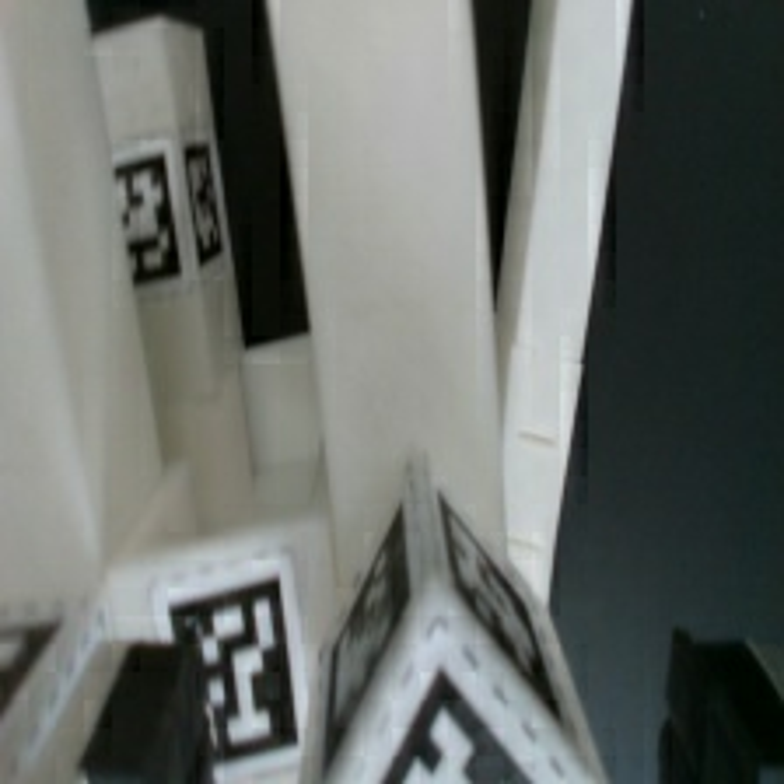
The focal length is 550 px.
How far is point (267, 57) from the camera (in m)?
0.177
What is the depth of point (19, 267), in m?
0.090
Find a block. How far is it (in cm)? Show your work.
Pixel: (386, 145)
Edges: (310, 294), (488, 279)
Span in pixels = sqrt((488 - 310)^2 + (294 - 279)^2) = 179 px
Actual span: about 3.0 cm
Distance = focal length * actual span / span in pixels = 550 * 3.0 / 179 = 9.2 cm
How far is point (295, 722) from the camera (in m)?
0.106
